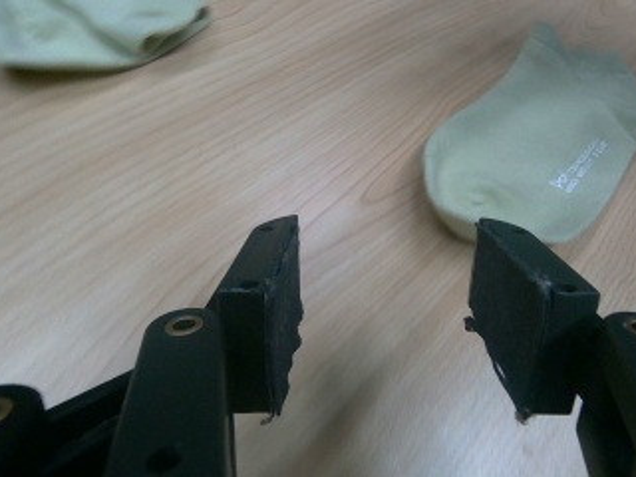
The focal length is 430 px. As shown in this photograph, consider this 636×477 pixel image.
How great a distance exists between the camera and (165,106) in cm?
18.6

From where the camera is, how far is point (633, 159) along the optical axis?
0.674 feet

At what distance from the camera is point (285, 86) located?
20.2 cm

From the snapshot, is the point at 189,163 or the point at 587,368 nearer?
the point at 587,368

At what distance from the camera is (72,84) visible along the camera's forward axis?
18.6cm

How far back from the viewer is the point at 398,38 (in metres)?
0.24

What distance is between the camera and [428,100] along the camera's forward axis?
0.689 ft

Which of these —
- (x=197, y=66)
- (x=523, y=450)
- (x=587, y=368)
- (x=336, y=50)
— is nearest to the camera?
(x=587, y=368)

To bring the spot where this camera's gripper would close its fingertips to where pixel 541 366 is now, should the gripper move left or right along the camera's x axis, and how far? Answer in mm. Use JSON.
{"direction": "right", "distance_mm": 21}

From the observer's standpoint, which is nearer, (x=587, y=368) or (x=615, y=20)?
(x=587, y=368)

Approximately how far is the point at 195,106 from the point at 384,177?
8.6 centimetres

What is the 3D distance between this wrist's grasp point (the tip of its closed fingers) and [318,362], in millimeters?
41

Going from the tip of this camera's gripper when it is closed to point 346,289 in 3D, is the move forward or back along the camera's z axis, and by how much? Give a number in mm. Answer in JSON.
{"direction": "forward", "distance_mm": 35}

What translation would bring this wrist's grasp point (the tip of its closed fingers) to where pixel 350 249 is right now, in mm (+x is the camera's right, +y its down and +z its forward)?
(-5, -4, 45)

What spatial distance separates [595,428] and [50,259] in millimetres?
152

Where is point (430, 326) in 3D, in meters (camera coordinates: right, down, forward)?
(0.038, 0.030, 0.144)

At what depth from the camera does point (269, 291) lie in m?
0.07

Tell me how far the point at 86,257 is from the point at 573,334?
0.456 feet

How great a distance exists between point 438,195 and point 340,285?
1.97 inches

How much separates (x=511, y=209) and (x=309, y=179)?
0.08 meters

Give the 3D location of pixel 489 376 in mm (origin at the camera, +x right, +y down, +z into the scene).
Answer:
(56, 45, 136)

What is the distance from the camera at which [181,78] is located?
196 millimetres

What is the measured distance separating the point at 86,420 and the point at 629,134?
0.24 meters

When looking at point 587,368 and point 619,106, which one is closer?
point 587,368

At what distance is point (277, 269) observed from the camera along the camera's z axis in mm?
80

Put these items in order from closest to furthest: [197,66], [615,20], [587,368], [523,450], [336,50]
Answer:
[587,368]
[523,450]
[197,66]
[336,50]
[615,20]

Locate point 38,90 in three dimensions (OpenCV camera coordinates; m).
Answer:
(-0.113, -0.060, 0.182)
